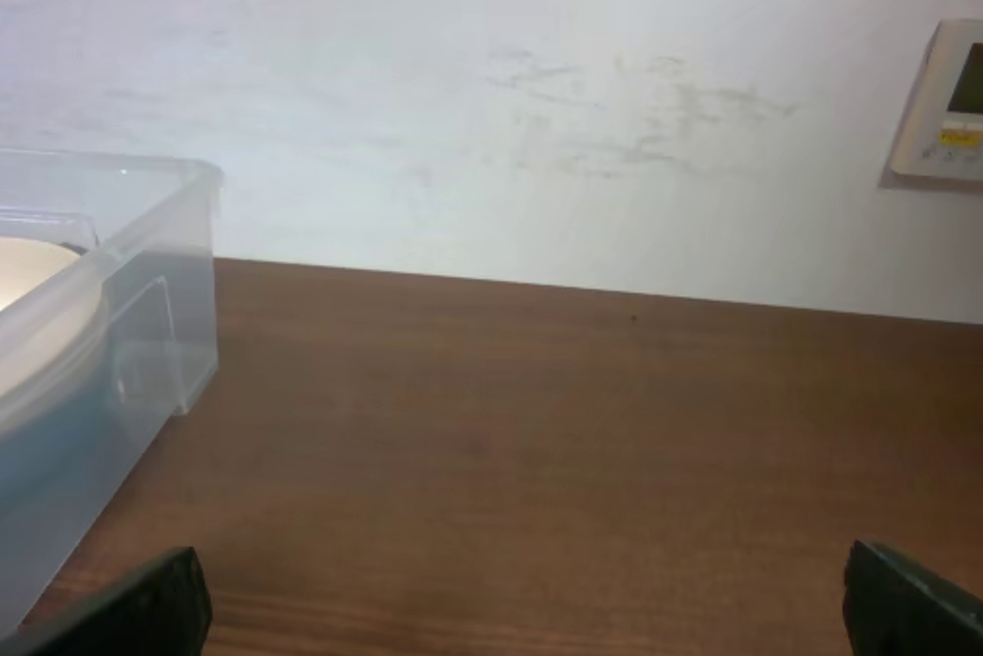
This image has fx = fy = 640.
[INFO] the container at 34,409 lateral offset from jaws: left by 20cm
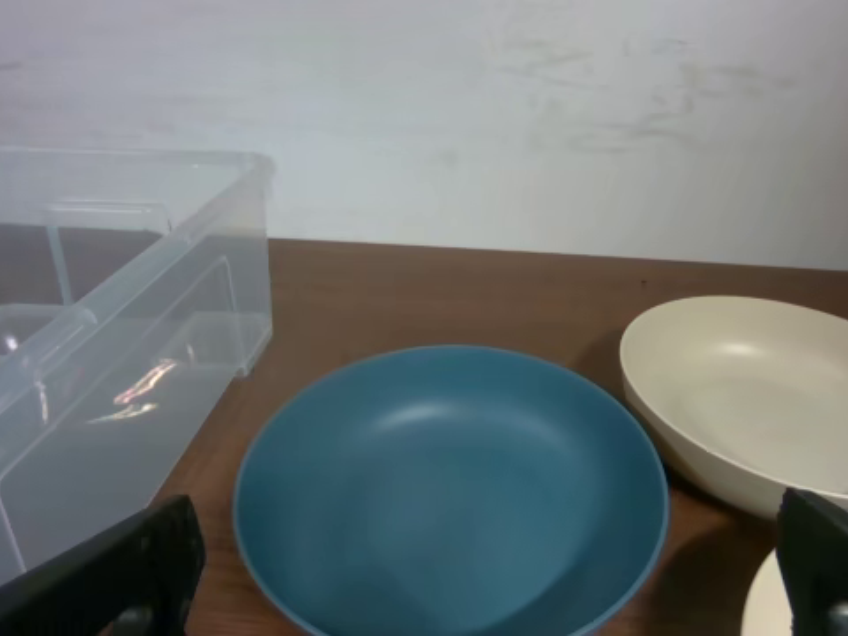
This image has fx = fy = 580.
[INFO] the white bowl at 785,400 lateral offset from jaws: right by 22cm
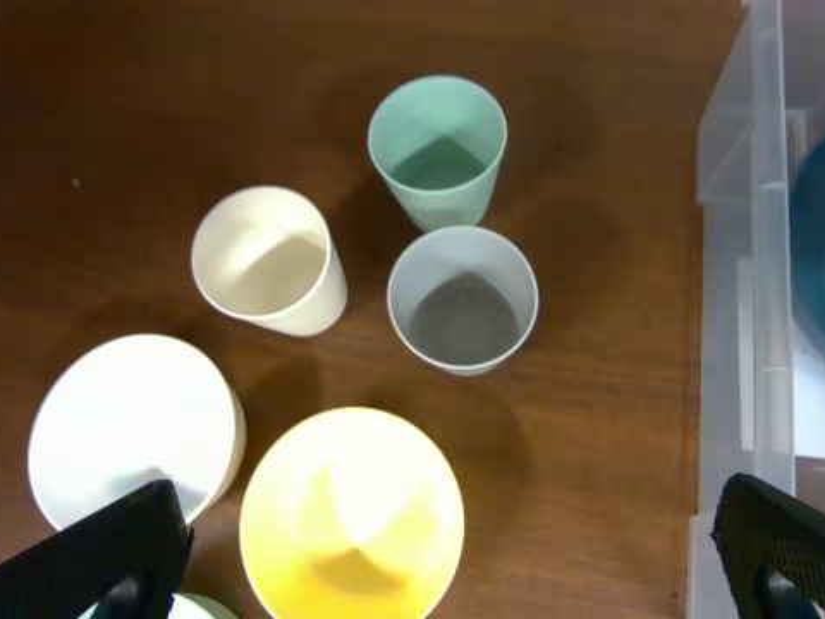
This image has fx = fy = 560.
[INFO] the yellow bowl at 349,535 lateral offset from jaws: left by 6cm
